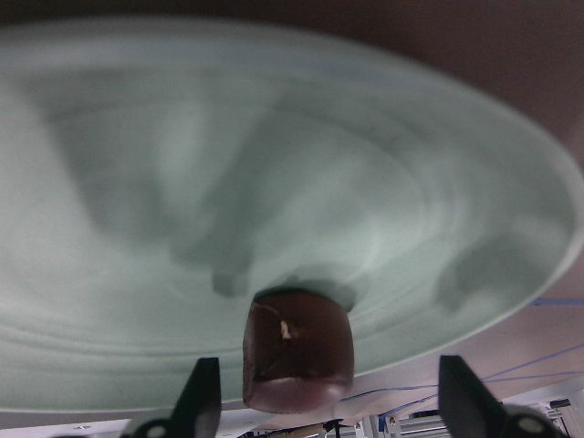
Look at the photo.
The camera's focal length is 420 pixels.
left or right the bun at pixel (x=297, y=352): left
